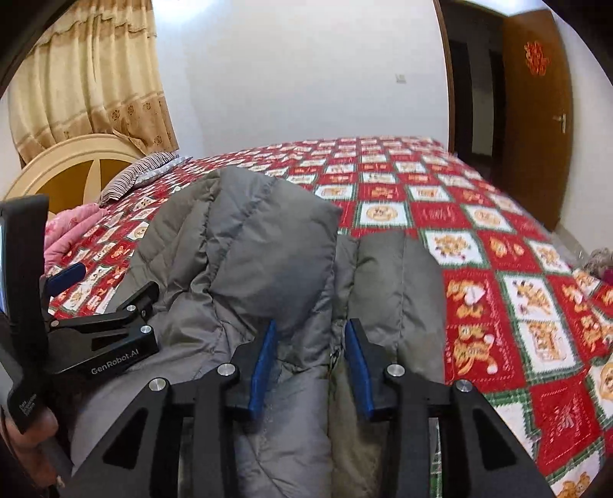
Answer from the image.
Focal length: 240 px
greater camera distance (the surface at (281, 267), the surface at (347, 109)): surface at (347, 109)
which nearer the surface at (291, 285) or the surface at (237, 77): surface at (291, 285)
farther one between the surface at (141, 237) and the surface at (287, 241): surface at (141, 237)
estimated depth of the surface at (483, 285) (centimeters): 20
